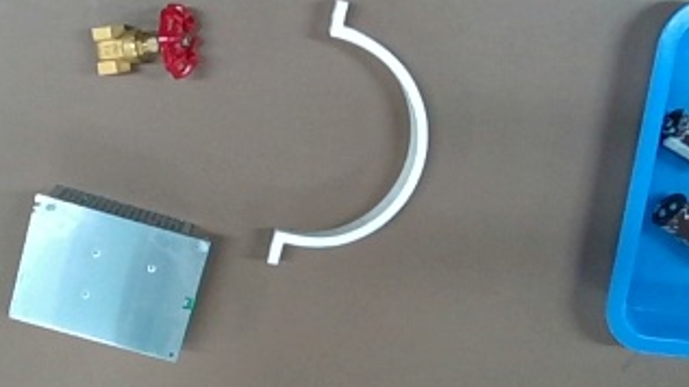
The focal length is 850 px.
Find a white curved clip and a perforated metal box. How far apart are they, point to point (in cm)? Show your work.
White curved clip: pixel (309, 240), depth ~ 61.8 cm
Perforated metal box: pixel (111, 268), depth ~ 61.3 cm
Difference in the image plane ~ 14.5 cm
Depth difference = 61.8 - 61.3 = 0.5 cm
Total distance = sqrt(difference in the image plane**2 + depth difference**2) = sqrt(14.5**2 + 0.5**2) = 14.5 cm
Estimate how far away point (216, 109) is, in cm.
62.5
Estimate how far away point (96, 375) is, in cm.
67.0
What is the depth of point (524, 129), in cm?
62.3
